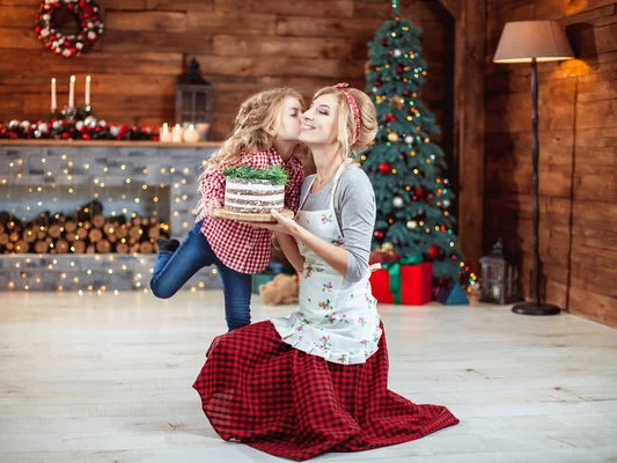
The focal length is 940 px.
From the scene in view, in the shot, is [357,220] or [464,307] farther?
[464,307]

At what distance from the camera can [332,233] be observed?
3299 millimetres

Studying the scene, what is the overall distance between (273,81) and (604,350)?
10.9ft

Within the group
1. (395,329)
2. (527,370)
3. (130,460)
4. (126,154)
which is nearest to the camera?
(130,460)

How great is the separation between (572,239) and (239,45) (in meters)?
2.82

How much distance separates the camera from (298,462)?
10.1 ft

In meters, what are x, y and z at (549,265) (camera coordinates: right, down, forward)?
(1.54, 0.22, 6.04)

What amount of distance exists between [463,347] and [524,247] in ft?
5.58

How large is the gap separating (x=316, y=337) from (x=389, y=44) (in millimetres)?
3567

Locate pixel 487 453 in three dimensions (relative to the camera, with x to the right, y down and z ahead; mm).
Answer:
(603, 745, 3174)

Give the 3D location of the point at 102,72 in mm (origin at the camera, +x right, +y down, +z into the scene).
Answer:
(-1492, -1153, 6798)

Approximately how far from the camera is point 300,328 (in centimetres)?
332

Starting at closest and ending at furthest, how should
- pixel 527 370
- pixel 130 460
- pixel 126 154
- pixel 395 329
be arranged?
pixel 130 460 → pixel 527 370 → pixel 395 329 → pixel 126 154

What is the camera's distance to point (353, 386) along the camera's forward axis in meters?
3.32

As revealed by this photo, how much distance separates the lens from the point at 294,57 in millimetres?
7058

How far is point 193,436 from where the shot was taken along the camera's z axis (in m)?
3.32

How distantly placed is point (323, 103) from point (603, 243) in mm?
2744

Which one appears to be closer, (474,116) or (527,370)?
(527,370)

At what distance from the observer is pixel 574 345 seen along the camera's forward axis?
16.2 feet

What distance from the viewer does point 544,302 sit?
6.07 meters

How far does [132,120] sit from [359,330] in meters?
4.04

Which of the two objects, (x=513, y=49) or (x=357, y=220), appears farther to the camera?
(x=513, y=49)

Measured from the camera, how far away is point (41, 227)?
6457 mm
